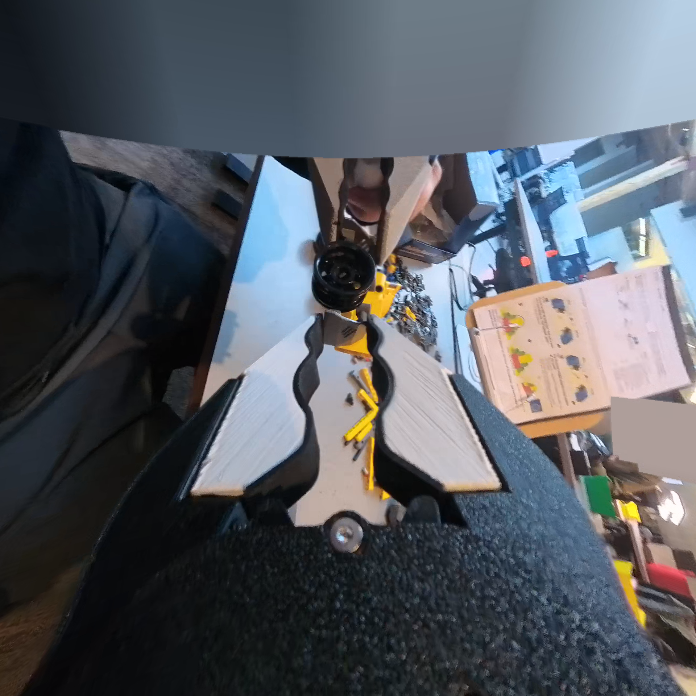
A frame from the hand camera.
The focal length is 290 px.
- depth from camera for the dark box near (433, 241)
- 0.630 metres
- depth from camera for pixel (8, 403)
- 0.228 metres
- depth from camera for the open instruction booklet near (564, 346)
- 0.657 metres
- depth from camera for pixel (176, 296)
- 0.377 metres
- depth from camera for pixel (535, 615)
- 0.043 metres
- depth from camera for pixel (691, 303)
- 4.945 metres
